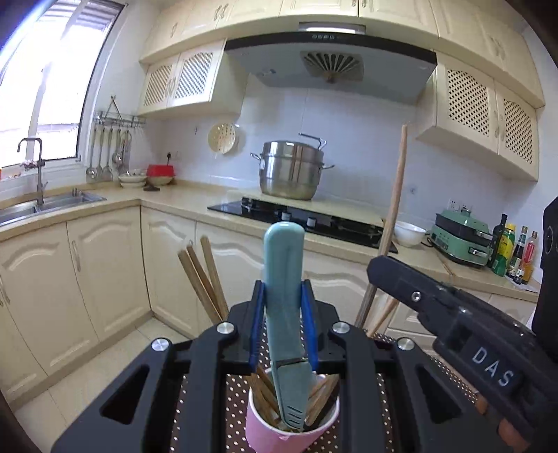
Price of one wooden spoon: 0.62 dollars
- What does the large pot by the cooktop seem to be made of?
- Shiny metal
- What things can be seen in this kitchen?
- There is a utensil holder with utensils in it, a black gripper, a large pot, a cooktop, a range hood, cabinets, a sink, bottles and hanging utensils.
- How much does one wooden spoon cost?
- 0.62 dollars
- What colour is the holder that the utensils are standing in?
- The holder is light pink.
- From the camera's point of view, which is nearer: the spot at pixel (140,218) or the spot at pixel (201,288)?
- the spot at pixel (201,288)
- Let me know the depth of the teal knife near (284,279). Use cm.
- 11.5cm
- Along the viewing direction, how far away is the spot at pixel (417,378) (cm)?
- 4.5cm
